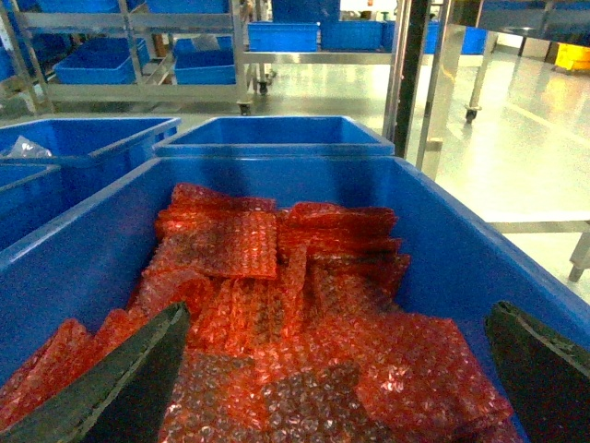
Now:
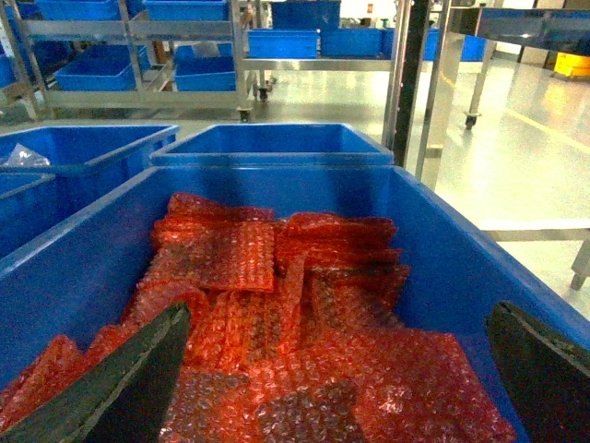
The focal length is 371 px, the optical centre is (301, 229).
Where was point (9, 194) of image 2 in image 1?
[15, 183]
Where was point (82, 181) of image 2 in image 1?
[85, 172]
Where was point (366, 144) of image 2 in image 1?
[367, 135]
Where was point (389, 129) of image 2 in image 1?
[390, 122]
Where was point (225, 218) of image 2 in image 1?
[228, 208]
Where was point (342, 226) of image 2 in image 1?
[343, 216]
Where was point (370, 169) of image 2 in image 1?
[371, 160]
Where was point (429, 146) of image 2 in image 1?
[429, 139]
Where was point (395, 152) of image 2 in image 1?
[396, 144]
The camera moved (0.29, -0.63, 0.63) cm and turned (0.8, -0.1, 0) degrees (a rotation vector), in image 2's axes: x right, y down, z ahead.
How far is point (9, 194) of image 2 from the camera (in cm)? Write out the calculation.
Match in image 1: (15, 183)
Lens distortion: small
With the camera's turn undone = (15, 183) rotated by (-0.8, 0.1, 0) degrees = (16, 188)
Parallax in x = 16 - 9 = 7 px, too small to triangulate
Depth by eye ≈ 40.9 cm
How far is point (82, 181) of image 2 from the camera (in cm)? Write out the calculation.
Match in image 1: (85, 172)
Lens distortion: small
With the camera's turn undone = (85, 172) rotated by (-0.8, 0.1, 0) degrees = (86, 177)
Parallax in x = 86 - 82 = 4 px, too small to triangulate
Depth by eye ≈ 52.3 cm
